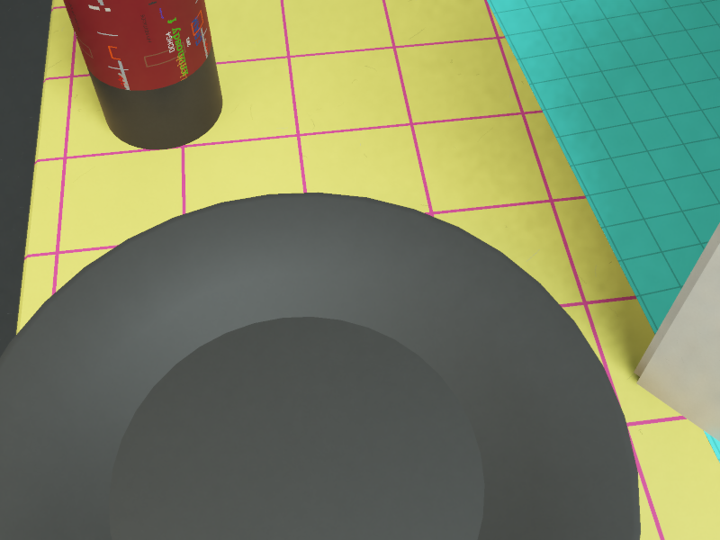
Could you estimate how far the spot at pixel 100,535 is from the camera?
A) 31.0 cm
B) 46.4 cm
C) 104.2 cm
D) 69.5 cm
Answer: A
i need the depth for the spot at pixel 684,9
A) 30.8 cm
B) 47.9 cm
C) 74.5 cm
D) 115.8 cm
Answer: B
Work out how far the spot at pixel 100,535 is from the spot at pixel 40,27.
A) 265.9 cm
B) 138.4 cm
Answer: B
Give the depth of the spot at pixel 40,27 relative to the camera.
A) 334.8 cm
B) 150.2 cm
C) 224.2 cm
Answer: B
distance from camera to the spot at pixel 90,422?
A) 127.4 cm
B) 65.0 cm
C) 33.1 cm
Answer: C
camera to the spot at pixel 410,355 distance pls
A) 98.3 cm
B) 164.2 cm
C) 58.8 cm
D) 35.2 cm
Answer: D
